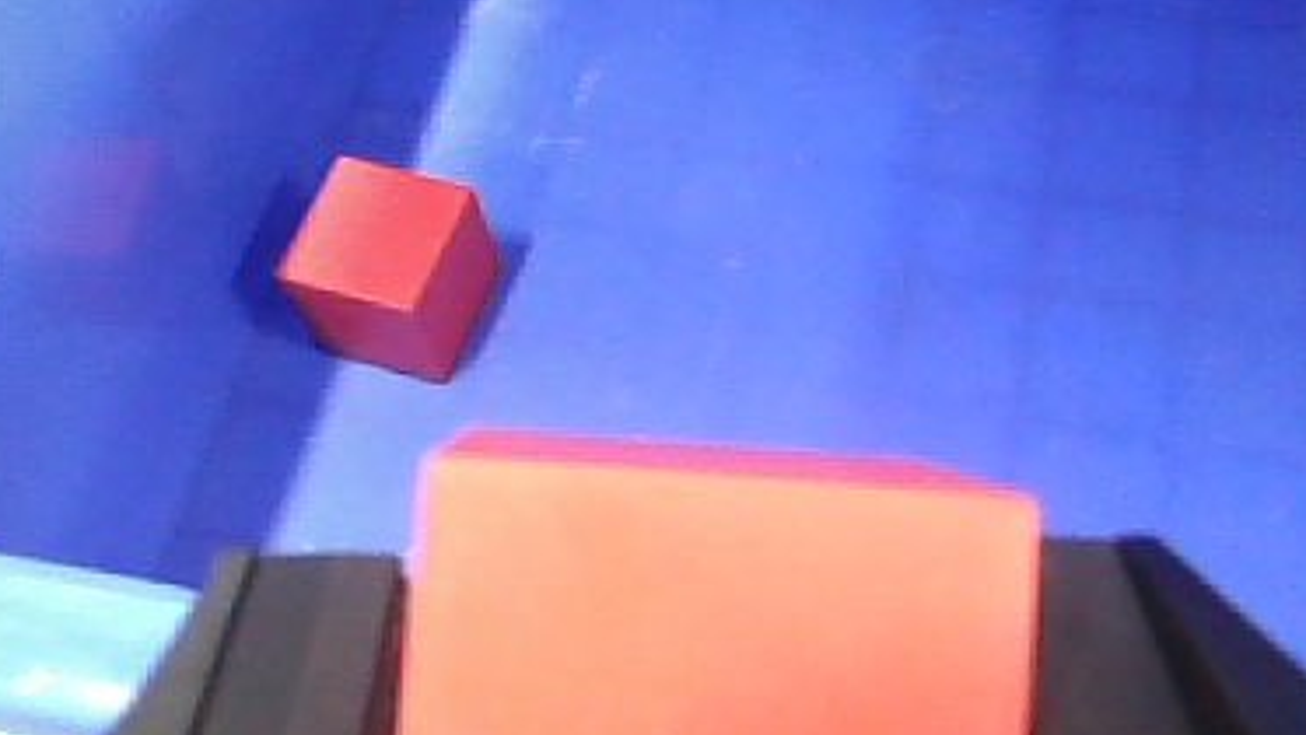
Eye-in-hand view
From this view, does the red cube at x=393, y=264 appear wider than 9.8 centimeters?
no
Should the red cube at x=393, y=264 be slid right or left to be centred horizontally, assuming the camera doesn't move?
right
